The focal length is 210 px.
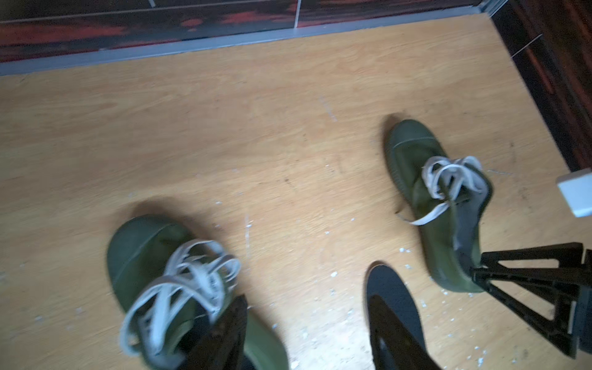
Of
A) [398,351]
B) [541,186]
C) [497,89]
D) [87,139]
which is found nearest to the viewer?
[398,351]

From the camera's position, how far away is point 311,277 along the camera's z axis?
0.298m

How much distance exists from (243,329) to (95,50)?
44.0 cm

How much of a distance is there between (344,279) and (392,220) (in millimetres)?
120

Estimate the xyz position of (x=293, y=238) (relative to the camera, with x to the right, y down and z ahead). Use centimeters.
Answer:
(-1.1, 7.1, 30.4)

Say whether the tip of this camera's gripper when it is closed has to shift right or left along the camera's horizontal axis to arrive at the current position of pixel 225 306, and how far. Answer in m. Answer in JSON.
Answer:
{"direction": "left", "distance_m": 0.074}

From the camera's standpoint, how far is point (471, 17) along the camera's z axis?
0.495 metres

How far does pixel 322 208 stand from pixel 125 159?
0.946 feet

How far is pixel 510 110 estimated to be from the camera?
44.9 cm

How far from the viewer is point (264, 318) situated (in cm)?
27.6

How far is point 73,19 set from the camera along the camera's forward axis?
272mm

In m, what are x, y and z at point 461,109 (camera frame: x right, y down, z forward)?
(0.327, -0.147, 0.422)

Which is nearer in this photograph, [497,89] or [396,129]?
[396,129]

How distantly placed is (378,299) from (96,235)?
0.339 metres

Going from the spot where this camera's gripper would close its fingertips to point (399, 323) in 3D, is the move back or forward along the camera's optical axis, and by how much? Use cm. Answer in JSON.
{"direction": "back", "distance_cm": 2.0}

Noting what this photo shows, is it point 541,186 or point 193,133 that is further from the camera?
point 541,186

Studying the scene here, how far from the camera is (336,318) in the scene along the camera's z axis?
29.3cm

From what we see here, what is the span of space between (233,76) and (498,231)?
532 mm

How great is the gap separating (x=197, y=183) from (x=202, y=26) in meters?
0.239

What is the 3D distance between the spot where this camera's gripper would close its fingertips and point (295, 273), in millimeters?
210

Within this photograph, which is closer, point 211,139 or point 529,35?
point 211,139

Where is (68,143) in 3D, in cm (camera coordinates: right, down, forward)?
(-31.4, -5.5, 27.9)

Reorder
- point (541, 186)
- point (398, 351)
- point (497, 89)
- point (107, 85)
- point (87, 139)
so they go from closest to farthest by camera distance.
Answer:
point (398, 351), point (87, 139), point (107, 85), point (541, 186), point (497, 89)

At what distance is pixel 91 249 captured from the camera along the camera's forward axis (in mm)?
257

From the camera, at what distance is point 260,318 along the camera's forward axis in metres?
0.275

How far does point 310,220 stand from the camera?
314 millimetres

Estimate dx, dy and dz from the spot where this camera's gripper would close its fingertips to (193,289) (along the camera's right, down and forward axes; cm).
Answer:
(-9.3, 3.4, 8.4)
